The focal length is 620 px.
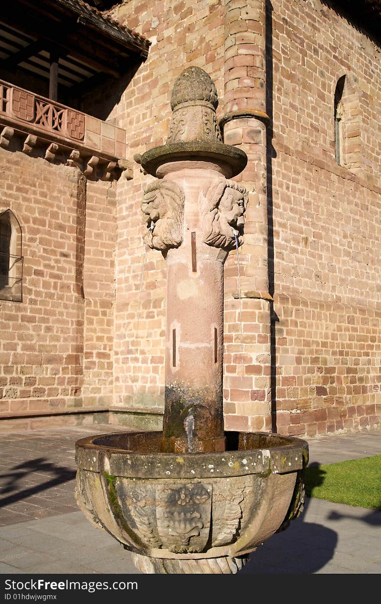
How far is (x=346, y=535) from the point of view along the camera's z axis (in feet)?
16.4

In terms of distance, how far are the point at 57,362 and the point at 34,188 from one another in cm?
354

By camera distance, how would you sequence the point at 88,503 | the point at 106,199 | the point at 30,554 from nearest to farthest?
the point at 88,503, the point at 30,554, the point at 106,199

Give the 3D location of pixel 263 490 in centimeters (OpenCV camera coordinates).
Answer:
(37, 96, 314)

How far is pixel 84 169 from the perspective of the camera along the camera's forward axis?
13445 mm

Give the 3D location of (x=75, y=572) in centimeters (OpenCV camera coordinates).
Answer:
(-74, 172, 395)

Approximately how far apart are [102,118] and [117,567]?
12.5 m

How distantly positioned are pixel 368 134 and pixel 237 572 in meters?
13.0

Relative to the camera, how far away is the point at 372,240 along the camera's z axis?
47.4 ft

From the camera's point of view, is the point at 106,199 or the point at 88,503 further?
the point at 106,199

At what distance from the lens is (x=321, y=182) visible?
1300 cm

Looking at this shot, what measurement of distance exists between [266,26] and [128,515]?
36.1 feet

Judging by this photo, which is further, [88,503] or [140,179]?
[140,179]

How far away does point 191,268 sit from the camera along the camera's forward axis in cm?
399

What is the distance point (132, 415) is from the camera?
12.6 m

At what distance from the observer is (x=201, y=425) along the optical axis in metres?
3.82

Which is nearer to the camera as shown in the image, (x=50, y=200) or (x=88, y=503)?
(x=88, y=503)

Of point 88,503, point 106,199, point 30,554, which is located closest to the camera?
point 88,503

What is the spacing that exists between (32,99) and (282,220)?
5393 millimetres

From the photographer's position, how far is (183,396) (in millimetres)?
3855

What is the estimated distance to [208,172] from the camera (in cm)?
415

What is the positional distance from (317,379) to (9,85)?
8.16 metres

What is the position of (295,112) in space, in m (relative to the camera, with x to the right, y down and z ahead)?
(2.10, -3.81, 12.45)
